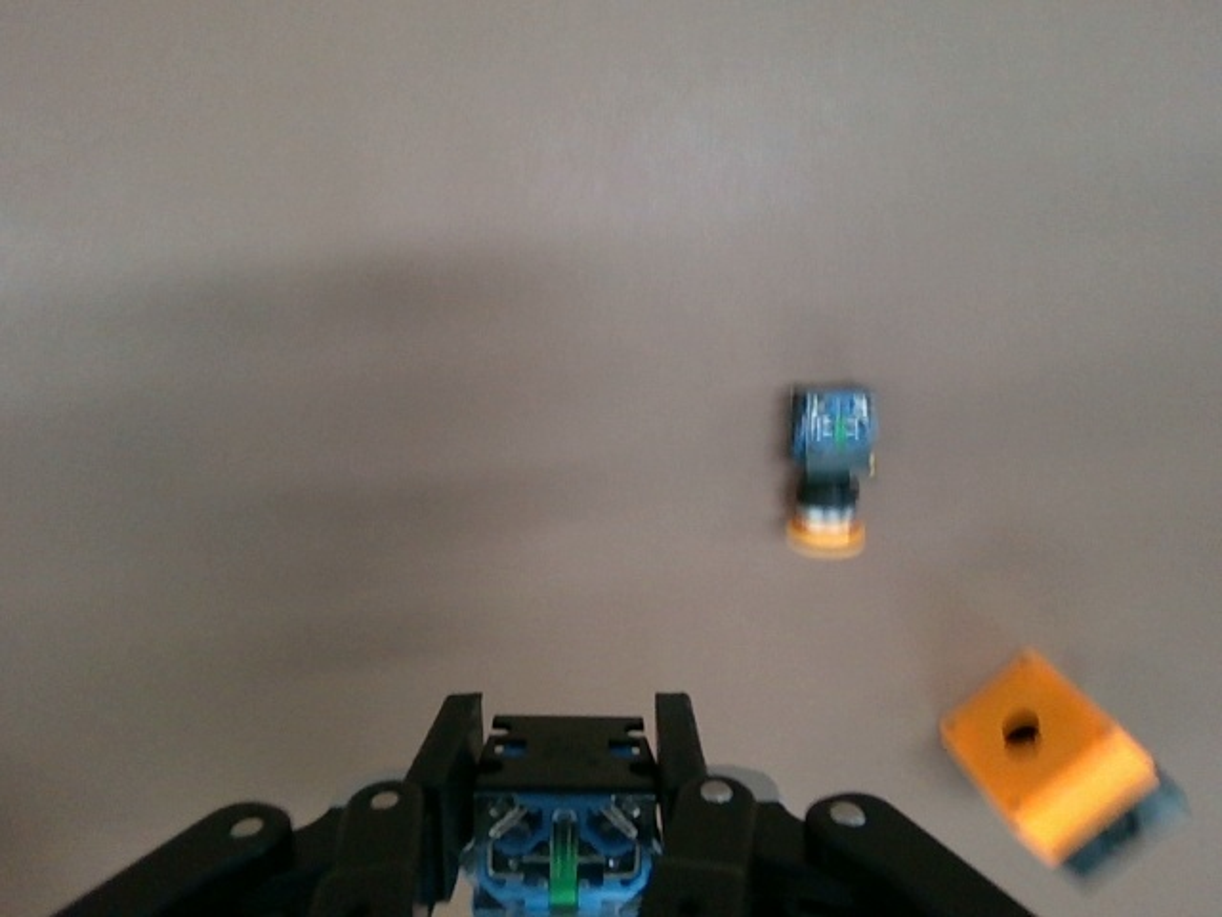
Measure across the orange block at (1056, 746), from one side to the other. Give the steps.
Real size ~ 7.2 cm
Edge pixels: (991, 801), (1100, 711)
Apparent size = sqrt((1100 - 991)**2 + (801 - 711)**2) = 141 px
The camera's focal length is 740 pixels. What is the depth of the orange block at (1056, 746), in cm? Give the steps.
Distance = focal length * real size / apparent size = 740 * 7.2 / 141 = 37.8 cm
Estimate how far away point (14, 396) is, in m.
0.33
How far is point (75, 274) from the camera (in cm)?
32.0
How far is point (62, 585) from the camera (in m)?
0.36
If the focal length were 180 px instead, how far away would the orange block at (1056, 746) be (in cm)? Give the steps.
Distance = focal length * real size / apparent size = 180 * 7.2 / 141 = 9.2 cm
